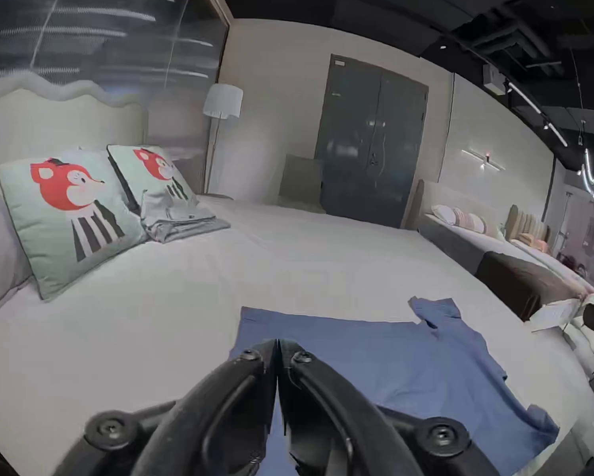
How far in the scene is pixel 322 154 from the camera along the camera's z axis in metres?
2.756

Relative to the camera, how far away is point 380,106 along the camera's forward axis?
254.9cm

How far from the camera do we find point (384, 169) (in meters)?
2.848

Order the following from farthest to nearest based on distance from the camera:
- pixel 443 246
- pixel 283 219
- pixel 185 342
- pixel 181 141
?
1. pixel 443 246
2. pixel 181 141
3. pixel 283 219
4. pixel 185 342

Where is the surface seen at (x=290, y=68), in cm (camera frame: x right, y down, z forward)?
(-5.3, -215.0, 234.8)

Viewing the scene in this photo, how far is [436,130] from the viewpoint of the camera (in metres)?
2.638

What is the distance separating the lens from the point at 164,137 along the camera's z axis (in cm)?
152.9

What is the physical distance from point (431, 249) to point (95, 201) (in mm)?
1506

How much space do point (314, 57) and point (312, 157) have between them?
1372 millimetres

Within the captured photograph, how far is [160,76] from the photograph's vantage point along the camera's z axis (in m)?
1.217

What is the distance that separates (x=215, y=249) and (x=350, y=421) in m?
0.693

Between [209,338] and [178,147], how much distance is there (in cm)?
198.5

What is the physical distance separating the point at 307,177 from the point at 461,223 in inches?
83.08

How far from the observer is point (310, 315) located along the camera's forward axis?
475 mm

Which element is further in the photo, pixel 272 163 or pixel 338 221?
pixel 272 163

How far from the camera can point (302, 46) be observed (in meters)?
2.242

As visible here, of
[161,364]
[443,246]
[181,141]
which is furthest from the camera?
[443,246]

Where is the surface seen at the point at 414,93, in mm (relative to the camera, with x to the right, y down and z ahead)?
(1657, -2007, 2465)

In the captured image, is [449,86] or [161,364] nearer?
[161,364]

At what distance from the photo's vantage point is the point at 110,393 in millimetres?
193

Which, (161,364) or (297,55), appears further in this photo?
(297,55)

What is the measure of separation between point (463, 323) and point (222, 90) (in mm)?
2327

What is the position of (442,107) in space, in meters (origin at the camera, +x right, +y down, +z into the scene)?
(2.151, -1.911, 2.511)
